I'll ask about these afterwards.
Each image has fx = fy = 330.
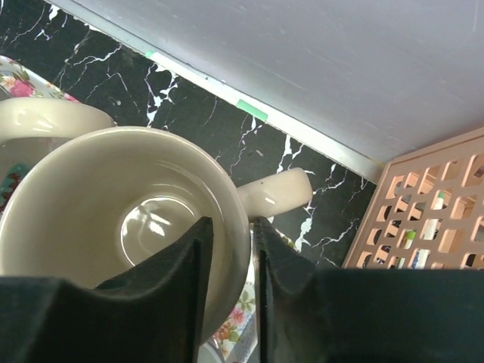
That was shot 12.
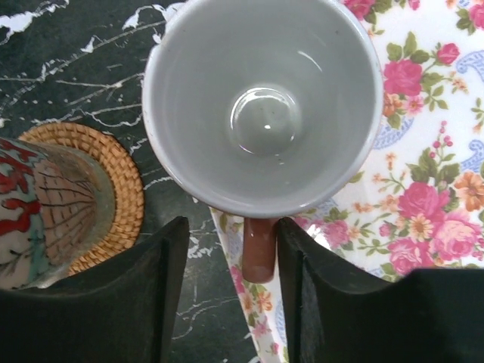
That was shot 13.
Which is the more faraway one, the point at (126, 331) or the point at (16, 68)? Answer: The point at (16, 68).
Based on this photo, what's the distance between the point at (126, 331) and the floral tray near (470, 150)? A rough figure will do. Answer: 0.22m.
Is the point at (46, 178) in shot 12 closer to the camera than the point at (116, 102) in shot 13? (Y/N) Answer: Y.
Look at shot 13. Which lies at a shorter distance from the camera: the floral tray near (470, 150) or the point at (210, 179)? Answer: The point at (210, 179).
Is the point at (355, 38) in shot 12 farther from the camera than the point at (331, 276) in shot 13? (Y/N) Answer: Y.
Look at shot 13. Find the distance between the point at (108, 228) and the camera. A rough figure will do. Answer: 0.22m.
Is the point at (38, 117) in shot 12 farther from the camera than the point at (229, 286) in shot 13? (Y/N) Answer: N.
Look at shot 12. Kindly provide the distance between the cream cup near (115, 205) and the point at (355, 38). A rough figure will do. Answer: 0.16m.
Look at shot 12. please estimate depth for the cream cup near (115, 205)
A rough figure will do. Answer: 0.16m.
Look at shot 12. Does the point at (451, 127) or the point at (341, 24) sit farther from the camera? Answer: The point at (451, 127).
